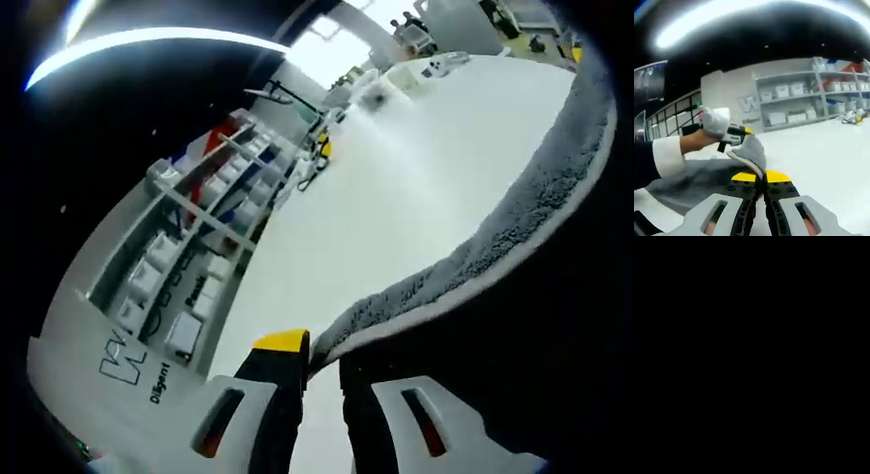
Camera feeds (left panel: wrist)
Of the two, the point at 159,321 and the point at 318,413, which is closest to the camera? Of the two, the point at 159,321 and the point at 318,413, the one nearest the camera is the point at 318,413.
What is the depth value of the point at 454,185? The camera is separated from the point at 454,185 by 20.5 centimeters.
Which is the far one, the point at 417,255 or the white worktop at 395,188? Given the point at 417,255 and the white worktop at 395,188, the farther one from the lens is the white worktop at 395,188.
Report the point-to-point distance between the white worktop at 395,188 and the point at 159,321. The actual distance between the white worktop at 395,188 and the point at 159,321 is close to 252.9 centimeters.
